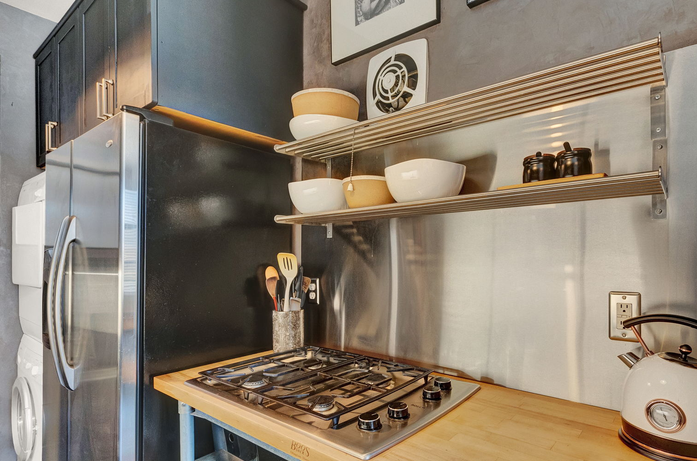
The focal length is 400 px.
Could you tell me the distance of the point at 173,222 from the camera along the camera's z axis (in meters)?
1.52

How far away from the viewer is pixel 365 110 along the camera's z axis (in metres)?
1.67

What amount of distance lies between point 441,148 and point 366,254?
1.66 feet

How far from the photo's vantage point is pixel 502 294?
1.18m

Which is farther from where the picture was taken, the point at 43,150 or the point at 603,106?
the point at 43,150

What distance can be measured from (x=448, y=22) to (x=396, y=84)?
0.27 m

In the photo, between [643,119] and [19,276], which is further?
[19,276]

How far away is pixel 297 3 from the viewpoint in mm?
1991

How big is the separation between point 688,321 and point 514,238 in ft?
1.61

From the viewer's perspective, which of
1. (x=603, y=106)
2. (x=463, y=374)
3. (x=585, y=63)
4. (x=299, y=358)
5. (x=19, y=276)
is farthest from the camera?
(x=19, y=276)

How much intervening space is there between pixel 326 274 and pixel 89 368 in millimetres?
927

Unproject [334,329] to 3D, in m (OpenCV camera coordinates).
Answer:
(-0.05, 0.43, 1.71)

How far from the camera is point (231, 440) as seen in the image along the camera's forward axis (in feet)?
4.00

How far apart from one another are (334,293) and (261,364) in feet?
1.41

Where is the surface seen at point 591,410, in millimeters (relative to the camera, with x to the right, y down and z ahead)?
(637, 470, 956)

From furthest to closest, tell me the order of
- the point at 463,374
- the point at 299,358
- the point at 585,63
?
the point at 299,358, the point at 463,374, the point at 585,63

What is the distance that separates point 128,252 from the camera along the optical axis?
1.40 m

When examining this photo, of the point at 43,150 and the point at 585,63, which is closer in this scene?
the point at 585,63

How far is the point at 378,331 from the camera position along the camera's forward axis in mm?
1536

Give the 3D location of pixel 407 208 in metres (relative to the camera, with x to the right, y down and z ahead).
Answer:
(0.18, -0.06, 1.21)

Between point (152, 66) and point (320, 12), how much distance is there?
32.7 inches

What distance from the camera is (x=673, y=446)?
668 mm

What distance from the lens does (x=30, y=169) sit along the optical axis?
8.95 feet
